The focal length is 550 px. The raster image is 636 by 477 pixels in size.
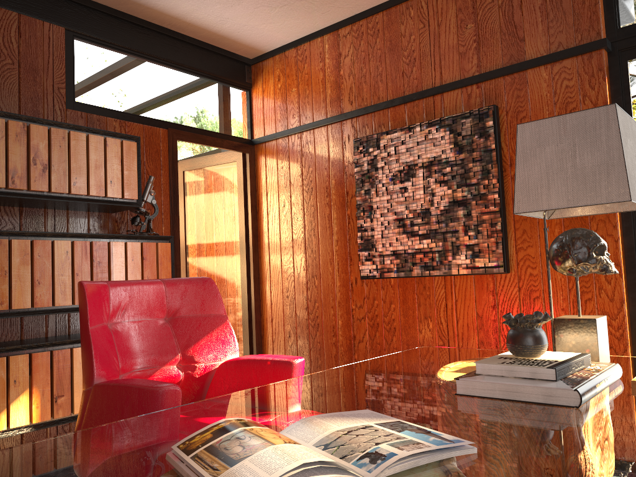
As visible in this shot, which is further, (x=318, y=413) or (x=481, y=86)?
(x=481, y=86)

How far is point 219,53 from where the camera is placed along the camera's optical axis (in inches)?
152

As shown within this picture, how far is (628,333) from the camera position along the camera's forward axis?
8.09ft

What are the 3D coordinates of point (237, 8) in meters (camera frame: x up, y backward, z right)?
(1.39, -3.33, -0.49)

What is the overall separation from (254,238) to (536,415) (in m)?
3.06

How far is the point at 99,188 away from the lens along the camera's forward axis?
2.79 metres

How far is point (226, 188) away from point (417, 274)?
1740 millimetres

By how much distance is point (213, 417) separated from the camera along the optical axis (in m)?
1.21

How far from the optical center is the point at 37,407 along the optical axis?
2480 mm

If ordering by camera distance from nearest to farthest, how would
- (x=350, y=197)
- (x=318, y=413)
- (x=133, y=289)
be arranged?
(x=318, y=413) < (x=133, y=289) < (x=350, y=197)

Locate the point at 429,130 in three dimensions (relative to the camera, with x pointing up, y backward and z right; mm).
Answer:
(604, -3068, 621)

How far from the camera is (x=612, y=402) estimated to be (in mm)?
1171

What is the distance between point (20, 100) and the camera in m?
2.84

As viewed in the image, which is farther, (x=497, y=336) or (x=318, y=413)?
(x=497, y=336)

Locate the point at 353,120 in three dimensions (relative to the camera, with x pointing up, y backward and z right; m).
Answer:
(0.75, -3.49, 0.22)

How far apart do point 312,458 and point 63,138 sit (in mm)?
2408

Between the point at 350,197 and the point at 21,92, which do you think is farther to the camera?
the point at 350,197

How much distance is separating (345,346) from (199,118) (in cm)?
181

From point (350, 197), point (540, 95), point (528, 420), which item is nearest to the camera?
point (528, 420)

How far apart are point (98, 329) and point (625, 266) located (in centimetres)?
225

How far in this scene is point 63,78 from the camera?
3.02m

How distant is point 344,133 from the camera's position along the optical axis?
3.54 meters

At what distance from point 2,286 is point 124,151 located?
911 mm
